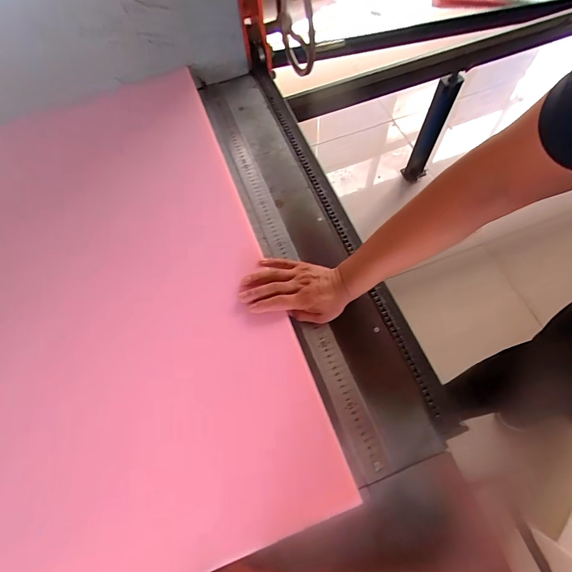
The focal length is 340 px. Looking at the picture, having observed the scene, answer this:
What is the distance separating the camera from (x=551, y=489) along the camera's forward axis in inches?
41.21

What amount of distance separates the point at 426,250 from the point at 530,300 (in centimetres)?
106.2

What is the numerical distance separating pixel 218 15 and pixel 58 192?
57.5cm

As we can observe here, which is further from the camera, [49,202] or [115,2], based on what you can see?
[49,202]

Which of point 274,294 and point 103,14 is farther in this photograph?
point 103,14

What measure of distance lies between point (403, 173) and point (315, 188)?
1.066 metres

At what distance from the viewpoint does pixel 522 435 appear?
1.134m

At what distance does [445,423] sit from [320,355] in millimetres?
204

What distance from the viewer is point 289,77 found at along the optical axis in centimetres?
115.5

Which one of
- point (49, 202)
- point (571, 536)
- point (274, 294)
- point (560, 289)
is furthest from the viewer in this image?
point (560, 289)

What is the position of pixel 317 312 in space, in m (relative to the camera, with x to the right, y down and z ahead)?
(0.047, 0.040, 0.514)

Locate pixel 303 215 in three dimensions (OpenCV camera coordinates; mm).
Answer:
(35, -139, 670)

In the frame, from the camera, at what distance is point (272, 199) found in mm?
658

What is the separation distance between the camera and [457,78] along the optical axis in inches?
44.71

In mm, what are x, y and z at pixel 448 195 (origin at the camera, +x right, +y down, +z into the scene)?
(197, -109, 410)

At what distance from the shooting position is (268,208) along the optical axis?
2.126 feet

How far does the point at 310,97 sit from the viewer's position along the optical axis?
1.017 meters

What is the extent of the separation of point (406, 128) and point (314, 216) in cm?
142.6

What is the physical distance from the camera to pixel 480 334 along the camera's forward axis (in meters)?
1.294

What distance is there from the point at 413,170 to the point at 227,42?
109.4 cm

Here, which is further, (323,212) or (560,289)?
(560,289)

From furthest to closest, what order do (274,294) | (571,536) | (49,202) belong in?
(571,536), (49,202), (274,294)

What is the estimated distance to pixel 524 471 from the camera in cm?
108.5
